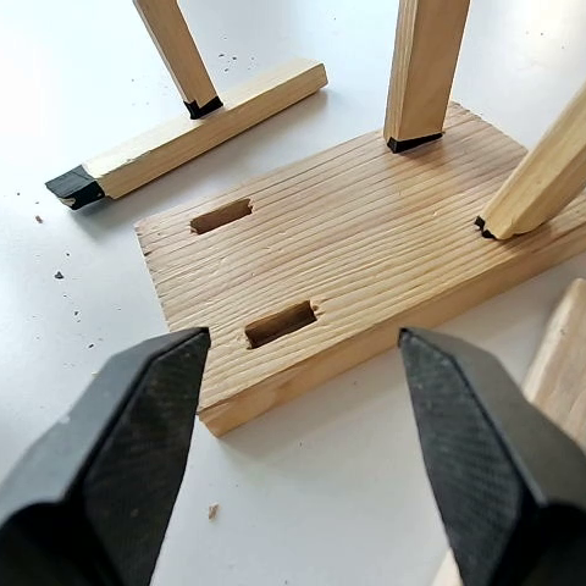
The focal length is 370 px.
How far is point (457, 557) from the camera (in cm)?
7.2
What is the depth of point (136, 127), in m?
0.324
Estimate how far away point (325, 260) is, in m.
0.196
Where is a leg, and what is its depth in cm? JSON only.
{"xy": [430, 25], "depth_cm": 19.3}
